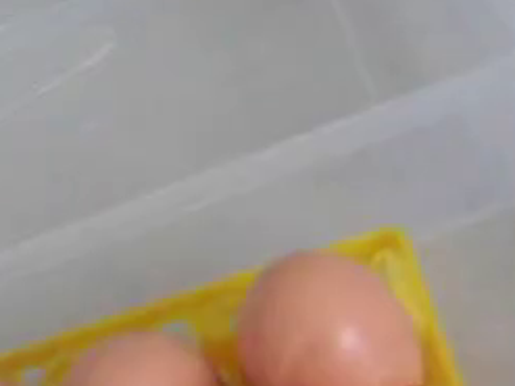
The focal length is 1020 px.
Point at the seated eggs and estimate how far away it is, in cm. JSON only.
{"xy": [322, 334], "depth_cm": 22.2}
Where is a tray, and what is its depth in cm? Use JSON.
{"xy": [440, 362], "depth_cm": 24.8}
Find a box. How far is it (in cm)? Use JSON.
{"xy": [174, 213], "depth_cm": 28.7}
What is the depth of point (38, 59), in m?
0.487
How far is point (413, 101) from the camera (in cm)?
27.5
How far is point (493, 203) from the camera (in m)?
0.317
